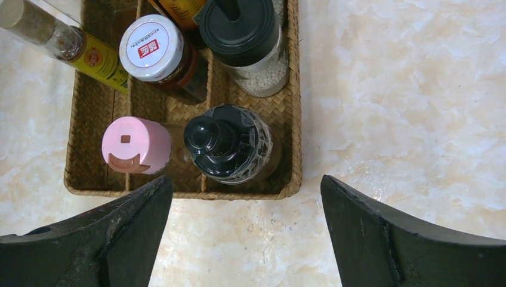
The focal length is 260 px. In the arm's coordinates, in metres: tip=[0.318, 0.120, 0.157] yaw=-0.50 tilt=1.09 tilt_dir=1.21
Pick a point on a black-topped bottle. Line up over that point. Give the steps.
Black-topped bottle: at (233, 144)
Spot straight below the gripper: (280, 188)
Offset right in the picture ≈ -0.015 m
Offset up in the picture ≈ 0.026 m
Picture right, in the arm's axes = (cos(yaw), sin(yaw)) = (cos(-0.50), sin(-0.50)) = (0.878, -0.479)
Picture up, in the arm's axes = (-sin(yaw), cos(yaw)) = (0.479, 0.878)
Move = offset right × picture right + offset up × picture up = -0.015 × (0.878, -0.479) + 0.026 × (0.479, 0.878) = (-0.001, 0.030) m
Goal = tip + move = (0.318, 0.120) + (-0.001, 0.030) = (0.317, 0.150) m
Distance to move = √((-0.001)² + 0.030²) = 0.030 m
Lined up before the move (within 0.02 m)? 0.030 ≥ 0.02, so no
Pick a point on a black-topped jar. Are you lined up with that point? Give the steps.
Black-topped jar: at (241, 34)
Spot straight below the gripper: (280, 188)
Offset right in the picture ≈ -0.011 m
Offset up in the picture ≈ 0.112 m
Picture right, in the arm's axes = (cos(yaw), sin(yaw)) = (cos(-0.50), sin(-0.50)) = (0.878, -0.479)
Picture up, in the arm's axes = (-sin(yaw), cos(yaw)) = (0.479, 0.878)
Move = offset right × picture right + offset up × picture up = -0.011 × (0.878, -0.479) + 0.112 × (0.479, 0.878) = (0.044, 0.104) m
Goal = tip + move = (0.318, 0.120) + (0.044, 0.104) = (0.362, 0.224) m
Distance to move = √(0.044² + 0.104²) = 0.113 m
Lined up (within 0.02 m)? 0.113 ≥ 0.02, so no
